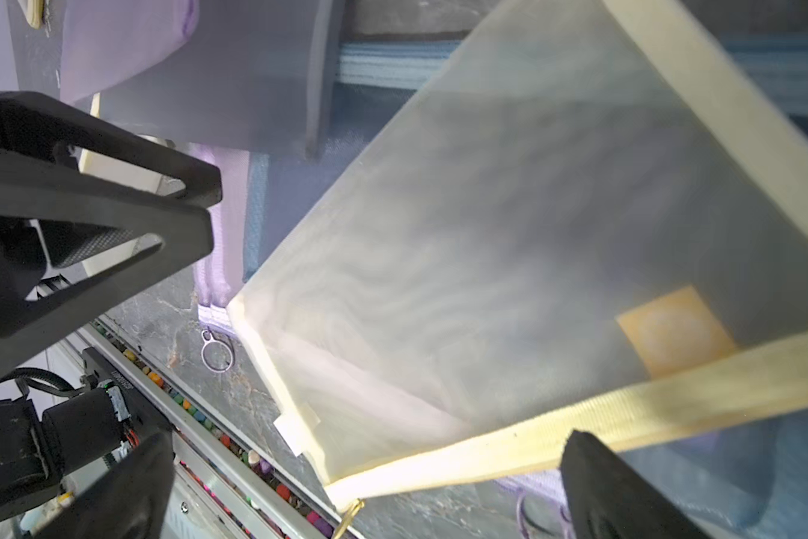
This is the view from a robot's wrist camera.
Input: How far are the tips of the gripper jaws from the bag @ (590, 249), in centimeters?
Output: Roughly 8.7cm.
